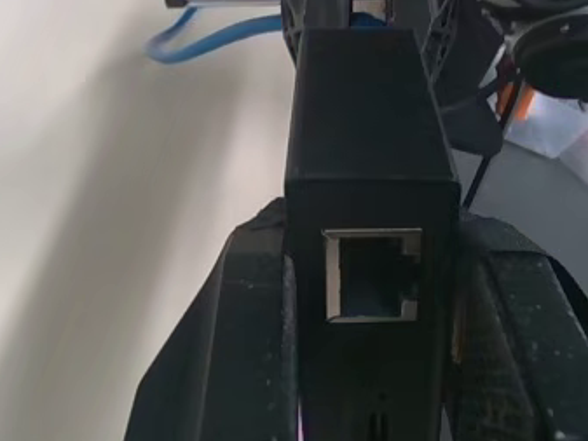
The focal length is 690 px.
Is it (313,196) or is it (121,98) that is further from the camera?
(121,98)

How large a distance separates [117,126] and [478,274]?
235mm

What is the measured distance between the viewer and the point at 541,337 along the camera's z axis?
0.213 feet

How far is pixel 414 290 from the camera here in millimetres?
83

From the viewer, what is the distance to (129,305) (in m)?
0.23

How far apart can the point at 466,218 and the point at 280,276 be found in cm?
2.6

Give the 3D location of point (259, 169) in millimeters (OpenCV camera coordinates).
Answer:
(-16, -23, 314)

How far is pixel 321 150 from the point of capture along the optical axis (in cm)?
8.4

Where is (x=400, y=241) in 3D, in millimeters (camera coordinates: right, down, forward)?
(12, 2, 80)

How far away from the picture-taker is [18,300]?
0.685ft

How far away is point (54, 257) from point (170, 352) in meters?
0.17

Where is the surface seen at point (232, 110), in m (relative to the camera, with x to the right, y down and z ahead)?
(-0.030, -0.054, 0.335)

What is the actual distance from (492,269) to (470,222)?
11 mm

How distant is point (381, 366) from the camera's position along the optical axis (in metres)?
0.09

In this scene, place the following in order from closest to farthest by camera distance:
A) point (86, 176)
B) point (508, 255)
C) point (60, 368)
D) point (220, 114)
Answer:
point (508, 255) < point (60, 368) < point (86, 176) < point (220, 114)

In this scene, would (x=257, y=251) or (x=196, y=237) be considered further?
(x=196, y=237)

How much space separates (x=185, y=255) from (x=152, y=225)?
0.02 metres

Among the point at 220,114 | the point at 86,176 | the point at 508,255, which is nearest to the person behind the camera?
the point at 508,255

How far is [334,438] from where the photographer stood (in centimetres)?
9.6

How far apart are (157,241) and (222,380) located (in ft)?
0.64

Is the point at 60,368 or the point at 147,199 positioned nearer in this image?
the point at 60,368

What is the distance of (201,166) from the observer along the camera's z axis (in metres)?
0.29

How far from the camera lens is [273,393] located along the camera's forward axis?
0.206 ft
